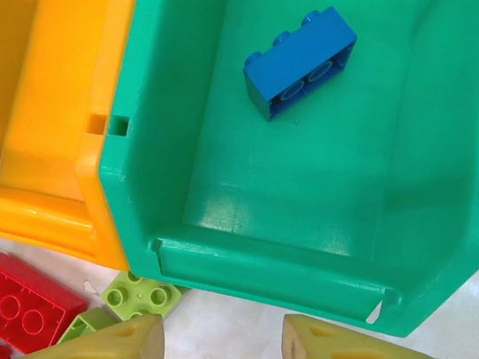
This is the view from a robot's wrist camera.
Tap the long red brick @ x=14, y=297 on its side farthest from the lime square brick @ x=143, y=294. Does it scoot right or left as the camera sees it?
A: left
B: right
B

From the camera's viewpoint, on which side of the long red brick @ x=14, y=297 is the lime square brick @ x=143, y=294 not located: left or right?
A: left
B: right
A

